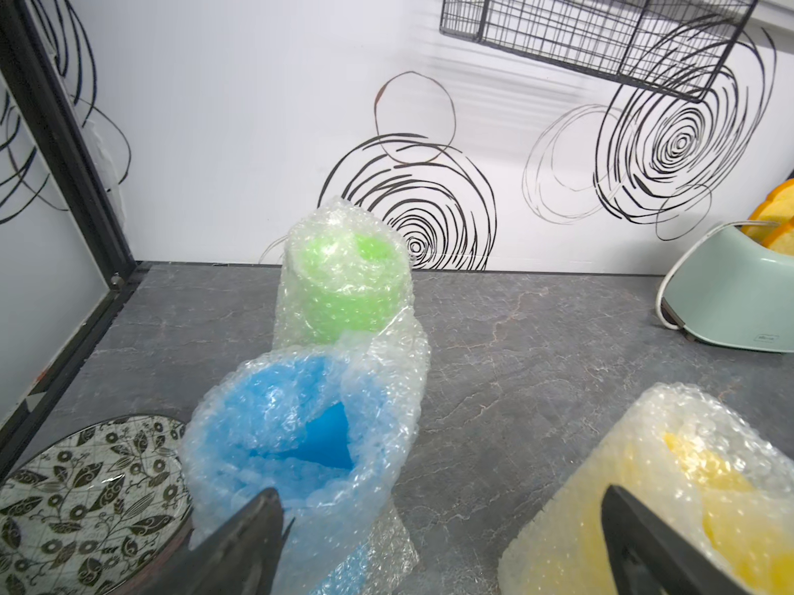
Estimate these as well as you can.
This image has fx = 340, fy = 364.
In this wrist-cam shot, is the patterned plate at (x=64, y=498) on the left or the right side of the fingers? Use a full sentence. To line up with the patterned plate at (x=64, y=498), the gripper must shift left.
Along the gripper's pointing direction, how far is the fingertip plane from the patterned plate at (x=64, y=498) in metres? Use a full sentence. The remaining forward travel before the fingers are even with the patterned plate at (x=64, y=498) is 0.086 m.
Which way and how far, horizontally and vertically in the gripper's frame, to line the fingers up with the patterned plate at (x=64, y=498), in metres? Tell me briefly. You'd move 0.253 m left and 0.123 m down.
